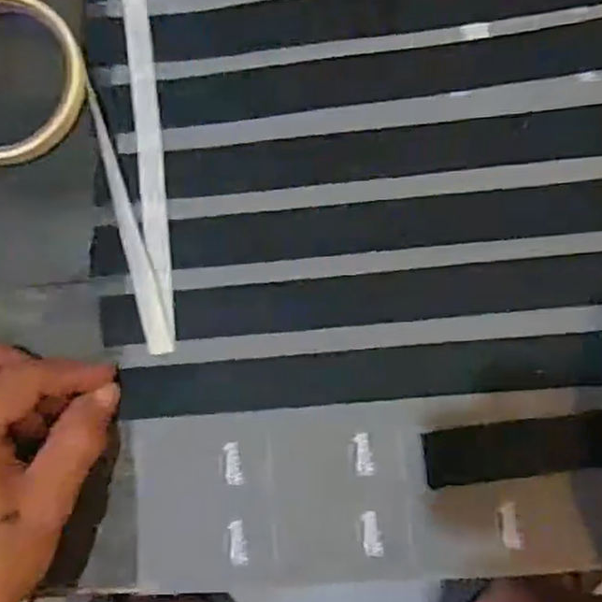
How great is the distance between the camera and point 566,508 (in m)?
0.328

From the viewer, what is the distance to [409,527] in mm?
331

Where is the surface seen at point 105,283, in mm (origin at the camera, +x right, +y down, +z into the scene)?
(-98, -8, 350)

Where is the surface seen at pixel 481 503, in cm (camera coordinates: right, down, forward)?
(8.3, 9.3, 33.1)

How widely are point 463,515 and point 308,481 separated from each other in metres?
0.073

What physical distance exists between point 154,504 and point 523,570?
0.172 metres

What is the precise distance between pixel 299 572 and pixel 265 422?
0.070m

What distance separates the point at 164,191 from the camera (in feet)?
1.170

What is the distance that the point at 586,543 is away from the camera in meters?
0.324

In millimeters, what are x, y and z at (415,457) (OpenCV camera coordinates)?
(53, 74, 336)

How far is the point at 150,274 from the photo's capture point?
1.143ft

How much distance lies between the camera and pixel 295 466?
13.19 inches

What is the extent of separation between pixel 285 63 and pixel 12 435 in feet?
0.760

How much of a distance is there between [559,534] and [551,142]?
18.6 cm

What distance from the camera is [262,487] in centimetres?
33.4

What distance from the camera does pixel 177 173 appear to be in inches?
14.17

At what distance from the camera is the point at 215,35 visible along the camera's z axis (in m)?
0.372

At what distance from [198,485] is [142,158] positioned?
16.4 centimetres
